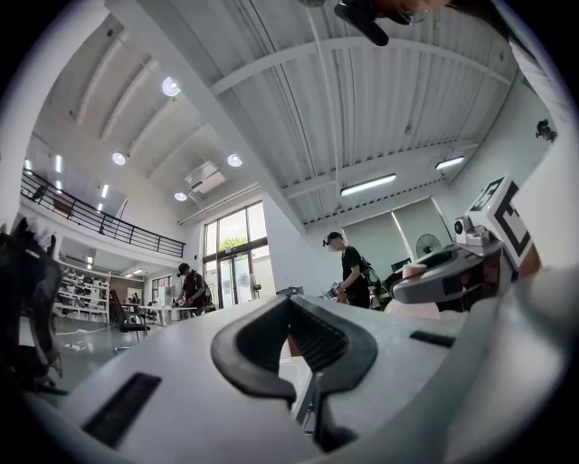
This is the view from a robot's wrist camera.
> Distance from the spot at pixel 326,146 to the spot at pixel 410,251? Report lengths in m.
4.079
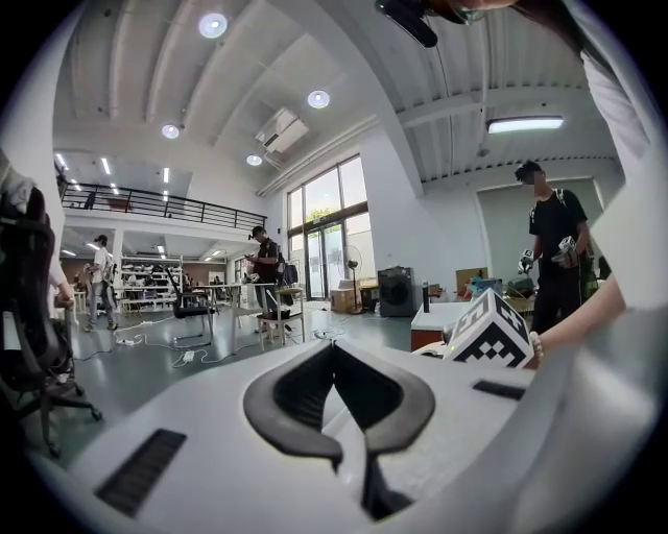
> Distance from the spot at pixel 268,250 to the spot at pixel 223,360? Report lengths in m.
1.438
